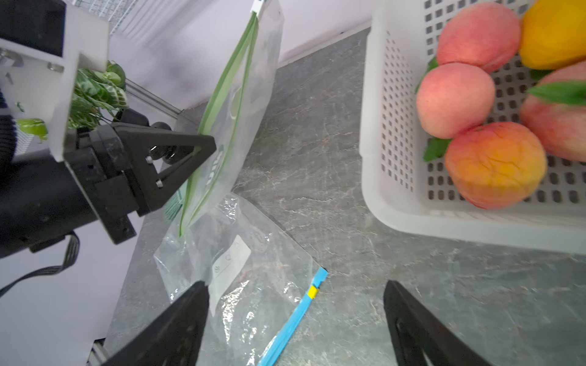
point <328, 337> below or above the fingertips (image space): Below.
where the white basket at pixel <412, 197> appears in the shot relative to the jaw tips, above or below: Above.
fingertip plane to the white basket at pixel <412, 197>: 0.137 m.
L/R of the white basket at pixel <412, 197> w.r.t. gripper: Right.
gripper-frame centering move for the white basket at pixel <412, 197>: Right 0.131 m and down 0.034 m.
